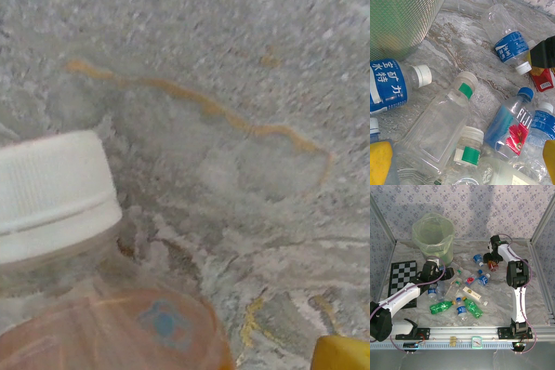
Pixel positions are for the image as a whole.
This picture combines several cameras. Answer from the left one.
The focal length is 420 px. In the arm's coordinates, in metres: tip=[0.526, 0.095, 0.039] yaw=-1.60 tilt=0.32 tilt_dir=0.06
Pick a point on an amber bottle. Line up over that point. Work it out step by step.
Amber bottle: at (92, 367)
Where the gripper would land: (138, 325)
Gap right in the image ≈ -0.006 m
Gap up in the image ≈ 0.015 m (measured in the arm's xy plane; from this camera angle, the point appears below the landing spot)
Image right, in the arm's axes = (cos(yaw), sin(yaw)) = (cos(-1.60), sin(-1.60)) = (-0.029, -1.000)
Image up, in the arm's axes = (-sin(yaw), cos(yaw)) = (1.000, -0.029)
Move = gap right × image right + gap up × image up = -0.006 × (-0.029, -1.000) + 0.015 × (1.000, -0.029) = (0.015, 0.006) m
Goal = tip + move = (0.526, 0.095) + (0.015, 0.006) = (0.541, 0.101) m
Length of the move = √(0.015² + 0.006²) = 0.016 m
Lined up before the move (within 0.02 m)? 0.016 < 0.02, so yes
